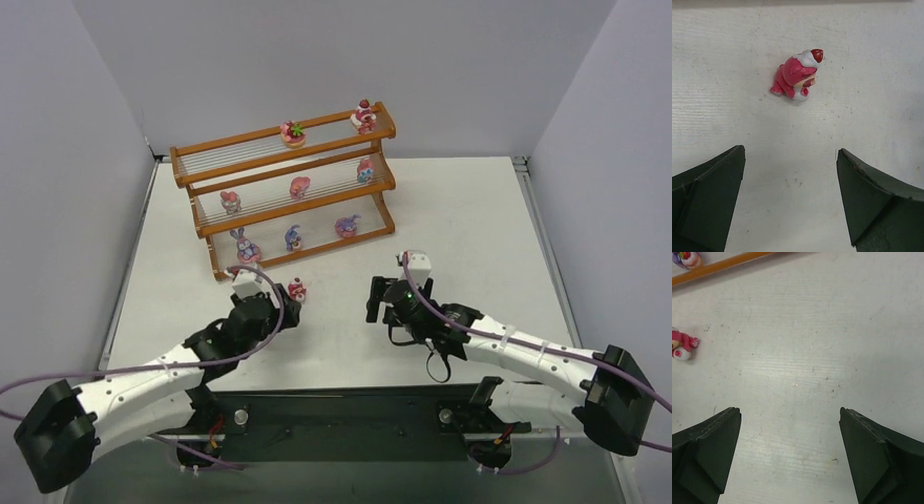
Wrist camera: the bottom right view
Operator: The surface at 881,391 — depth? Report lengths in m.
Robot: 0.251 m
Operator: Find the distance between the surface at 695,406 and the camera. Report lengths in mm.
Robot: 297 mm
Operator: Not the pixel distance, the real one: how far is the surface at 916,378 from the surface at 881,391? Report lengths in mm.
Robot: 42 mm
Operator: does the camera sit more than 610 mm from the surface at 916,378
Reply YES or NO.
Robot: NO
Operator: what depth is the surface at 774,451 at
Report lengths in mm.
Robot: 267 mm
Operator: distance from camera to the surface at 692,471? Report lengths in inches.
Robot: 3.1 in
